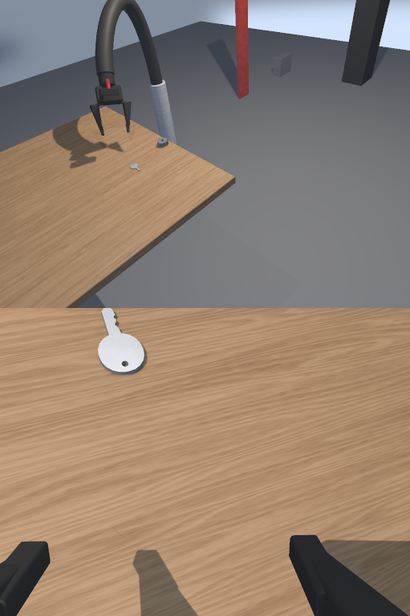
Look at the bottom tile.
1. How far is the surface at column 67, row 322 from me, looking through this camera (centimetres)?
24.6
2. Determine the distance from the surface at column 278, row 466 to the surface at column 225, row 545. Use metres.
0.060
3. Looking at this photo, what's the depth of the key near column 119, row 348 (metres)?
0.244
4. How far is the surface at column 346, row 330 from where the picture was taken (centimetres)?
29.4
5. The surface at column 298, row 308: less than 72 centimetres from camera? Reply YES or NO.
YES
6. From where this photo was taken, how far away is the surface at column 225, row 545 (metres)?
0.222
